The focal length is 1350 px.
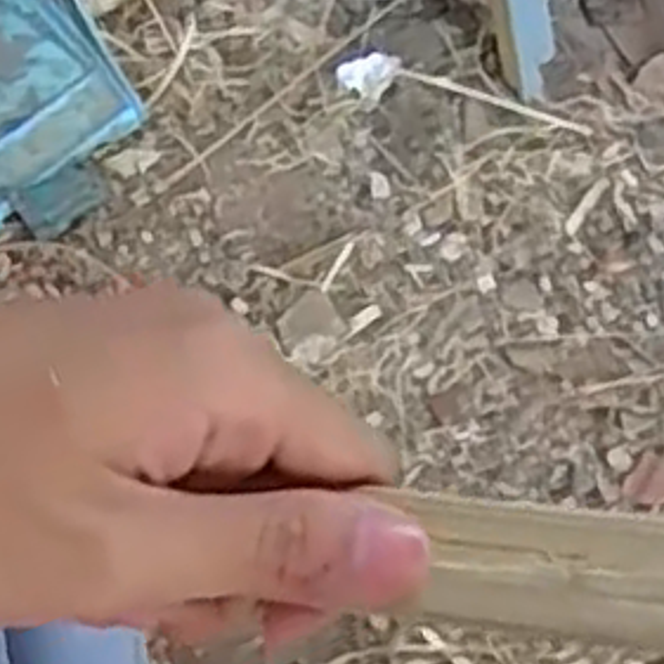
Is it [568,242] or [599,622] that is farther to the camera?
[568,242]

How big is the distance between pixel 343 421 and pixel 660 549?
0.199ft

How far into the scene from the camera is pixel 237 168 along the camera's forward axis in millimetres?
1477

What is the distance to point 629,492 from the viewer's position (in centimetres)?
132.1

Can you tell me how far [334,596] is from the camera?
251 mm

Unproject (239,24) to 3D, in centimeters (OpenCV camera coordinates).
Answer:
(-10.8, -36.2, 156.4)

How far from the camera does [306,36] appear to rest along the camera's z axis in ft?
5.187

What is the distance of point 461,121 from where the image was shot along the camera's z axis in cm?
153.6

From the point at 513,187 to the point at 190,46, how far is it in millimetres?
405

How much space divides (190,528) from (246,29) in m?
1.385

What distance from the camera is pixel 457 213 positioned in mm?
1471

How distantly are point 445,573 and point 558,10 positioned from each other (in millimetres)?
1493

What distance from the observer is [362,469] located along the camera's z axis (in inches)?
10.26

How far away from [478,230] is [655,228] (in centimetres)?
20.3

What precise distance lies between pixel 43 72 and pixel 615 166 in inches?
25.67

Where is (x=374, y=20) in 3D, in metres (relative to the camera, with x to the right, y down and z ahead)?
(0.052, -0.376, 1.608)

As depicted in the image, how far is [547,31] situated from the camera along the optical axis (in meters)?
1.557

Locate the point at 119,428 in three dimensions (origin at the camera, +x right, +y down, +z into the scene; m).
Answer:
(-0.037, 0.017, 0.234)

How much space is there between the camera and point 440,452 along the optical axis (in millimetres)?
1324
